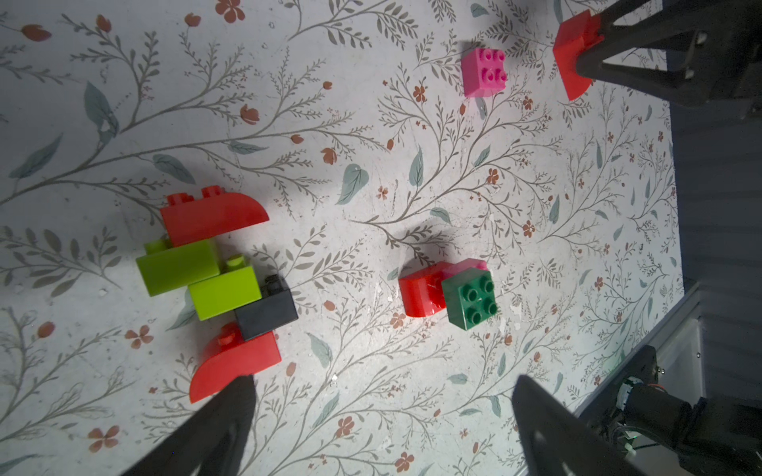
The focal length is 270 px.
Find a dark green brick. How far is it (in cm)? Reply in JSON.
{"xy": [469, 288], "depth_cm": 18.4}
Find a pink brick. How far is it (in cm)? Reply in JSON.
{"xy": [485, 76], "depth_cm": 22.9}
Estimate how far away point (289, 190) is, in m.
0.18
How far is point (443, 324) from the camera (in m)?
0.25
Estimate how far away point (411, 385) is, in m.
0.24
